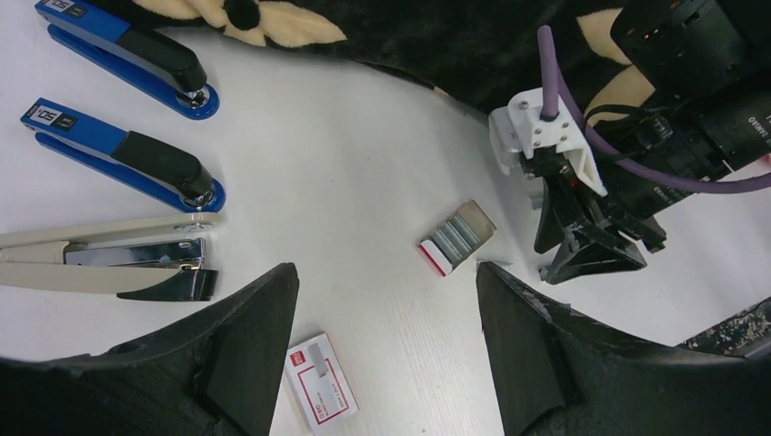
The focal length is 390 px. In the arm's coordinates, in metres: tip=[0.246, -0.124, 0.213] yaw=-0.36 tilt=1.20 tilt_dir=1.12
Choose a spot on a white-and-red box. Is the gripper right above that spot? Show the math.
White-and-red box: at (314, 371)
Where the gripper would land: (338, 310)
Error right in the picture ≈ -0.019 m
Error up in the picture ≈ -0.049 m
Picture right, in the arm's axes = (cos(yaw), sin(yaw)) = (cos(-0.36), sin(-0.36)) = (0.936, -0.352)
Picture up, in the arm's axes = (-sin(yaw), cos(yaw)) = (0.352, 0.936)
Move = error right * picture right + error up * picture up = -0.019 * (0.936, -0.352) + (-0.049) * (0.352, 0.936) = (-0.035, -0.039) m
Goal = tip + move = (0.246, -0.124) + (-0.035, -0.039) = (0.211, -0.163) m
Distance to move = sqrt((-0.035)^2 + (-0.039)^2) = 0.052 m
Lined up (within 0.02 m)? 0.052 >= 0.02, so no
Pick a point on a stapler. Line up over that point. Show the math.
Stapler: at (137, 54)
Where the gripper would land: (338, 310)
Error right in the picture ≈ -0.168 m
Error up in the picture ≈ 0.189 m
Picture right, in the arm's axes = (cos(yaw), sin(yaw)) = (cos(-0.36), sin(-0.36)) = (0.936, -0.352)
Picture up, in the arm's axes = (-sin(yaw), cos(yaw)) = (0.352, 0.936)
Move = error right * picture right + error up * picture up = -0.168 * (0.936, -0.352) + 0.189 * (0.352, 0.936) = (-0.091, 0.236) m
Goal = tip + move = (0.246, -0.124) + (-0.091, 0.236) = (0.155, 0.112) m
Distance to move = sqrt((-0.091)^2 + 0.236^2) = 0.253 m
Lined up before the move (within 0.02 m)? 0.253 >= 0.02, so no
